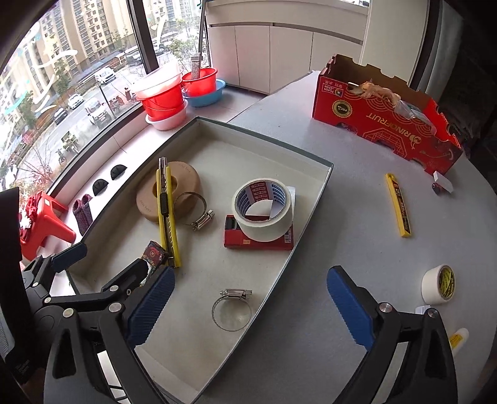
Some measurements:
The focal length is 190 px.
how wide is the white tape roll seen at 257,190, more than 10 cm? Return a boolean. false
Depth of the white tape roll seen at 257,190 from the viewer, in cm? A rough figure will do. The white tape roll seen at 257,190 has a depth from the camera of 18 cm.
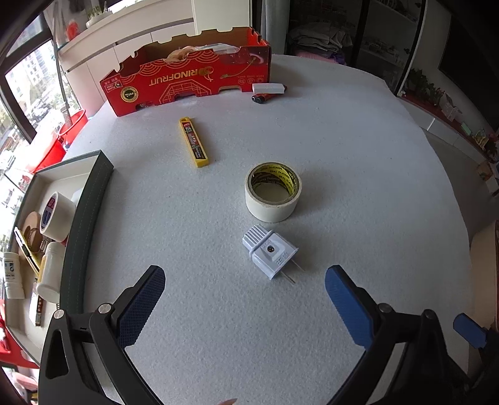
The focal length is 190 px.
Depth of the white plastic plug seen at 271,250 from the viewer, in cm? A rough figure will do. The white plastic plug seen at 271,250 has a depth from the camera of 15 cm.
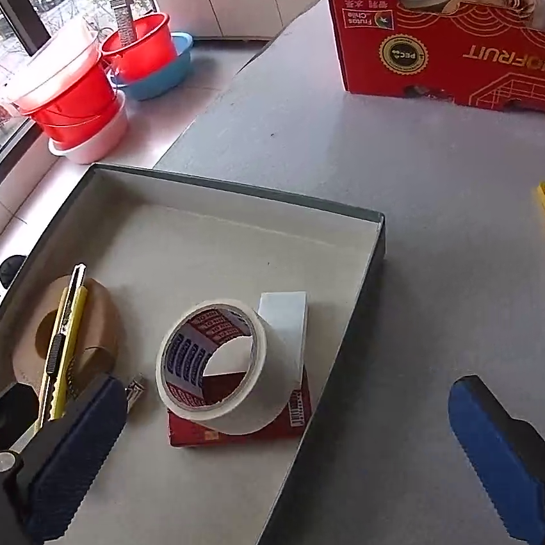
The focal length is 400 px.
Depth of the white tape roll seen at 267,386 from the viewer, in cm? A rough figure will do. The white tape roll seen at 267,386 has a depth from the camera of 14 cm.
